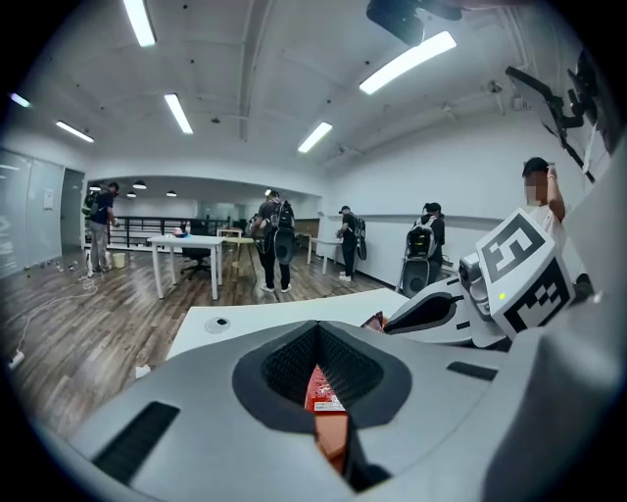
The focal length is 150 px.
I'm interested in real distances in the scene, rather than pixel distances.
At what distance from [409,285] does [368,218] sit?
6.884 feet

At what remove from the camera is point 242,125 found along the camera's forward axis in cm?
268.1

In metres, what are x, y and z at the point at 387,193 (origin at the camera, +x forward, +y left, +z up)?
(2.801, -1.488, 1.154)

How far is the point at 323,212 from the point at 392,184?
2.523m

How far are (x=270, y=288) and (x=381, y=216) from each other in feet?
8.542

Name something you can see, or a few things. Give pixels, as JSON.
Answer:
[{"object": "red packet", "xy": [322, 387]}]

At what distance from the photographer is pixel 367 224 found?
332.7cm

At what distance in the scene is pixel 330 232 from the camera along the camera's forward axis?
462.0cm

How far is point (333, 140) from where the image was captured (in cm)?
309.6

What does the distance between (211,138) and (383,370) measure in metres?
5.055

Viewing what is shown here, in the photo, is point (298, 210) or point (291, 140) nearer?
point (291, 140)

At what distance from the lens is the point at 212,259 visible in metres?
1.504

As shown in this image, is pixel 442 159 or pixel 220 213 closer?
pixel 442 159

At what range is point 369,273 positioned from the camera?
10.691 ft

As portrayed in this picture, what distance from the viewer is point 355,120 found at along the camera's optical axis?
236.9cm

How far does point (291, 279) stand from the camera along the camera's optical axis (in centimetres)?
265.7

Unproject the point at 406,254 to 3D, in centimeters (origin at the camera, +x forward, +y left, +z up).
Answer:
(165.2, -110.6, -6.6)

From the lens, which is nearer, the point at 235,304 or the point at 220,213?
the point at 235,304
